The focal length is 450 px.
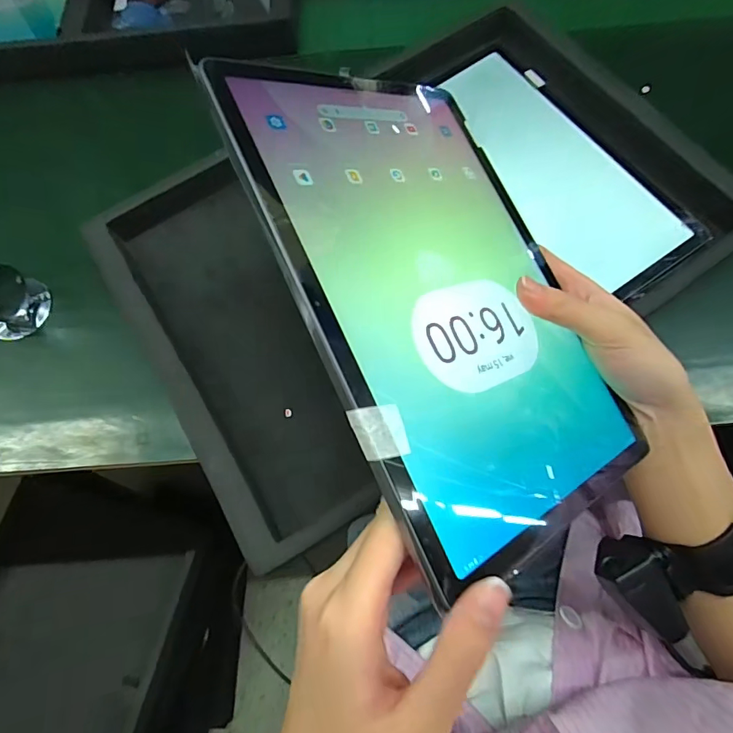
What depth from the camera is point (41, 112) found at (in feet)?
1.47

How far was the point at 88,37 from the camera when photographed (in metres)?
0.46

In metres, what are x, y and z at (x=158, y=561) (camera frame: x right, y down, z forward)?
(-0.284, 0.266, 0.617)

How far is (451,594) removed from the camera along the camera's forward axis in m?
0.16

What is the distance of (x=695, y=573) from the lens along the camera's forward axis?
0.28m

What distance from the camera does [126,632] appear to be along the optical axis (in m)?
0.59

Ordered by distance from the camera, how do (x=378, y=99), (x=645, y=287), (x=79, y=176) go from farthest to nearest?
(x=79, y=176) → (x=645, y=287) → (x=378, y=99)

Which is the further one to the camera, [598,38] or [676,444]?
[598,38]

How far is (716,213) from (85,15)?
632mm

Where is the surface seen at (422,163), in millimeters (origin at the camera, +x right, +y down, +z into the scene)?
(32, -115, 255)

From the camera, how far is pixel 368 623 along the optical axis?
0.16 m

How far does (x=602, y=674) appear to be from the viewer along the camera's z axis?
33.5 centimetres

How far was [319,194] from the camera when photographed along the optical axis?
0.21 metres

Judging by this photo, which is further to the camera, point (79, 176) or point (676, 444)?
point (79, 176)

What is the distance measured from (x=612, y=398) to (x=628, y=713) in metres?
0.18

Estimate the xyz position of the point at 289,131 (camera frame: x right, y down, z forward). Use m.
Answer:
(-0.036, -0.111, 0.213)

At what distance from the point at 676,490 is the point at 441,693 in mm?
202

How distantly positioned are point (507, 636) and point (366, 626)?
0.834ft

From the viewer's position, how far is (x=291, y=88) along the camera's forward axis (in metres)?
0.23

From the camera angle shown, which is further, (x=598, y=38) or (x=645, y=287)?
(x=598, y=38)

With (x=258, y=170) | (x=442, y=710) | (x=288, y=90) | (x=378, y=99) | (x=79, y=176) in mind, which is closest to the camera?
(x=442, y=710)

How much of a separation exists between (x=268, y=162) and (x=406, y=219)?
0.07 m

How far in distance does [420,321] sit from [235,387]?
18.0cm
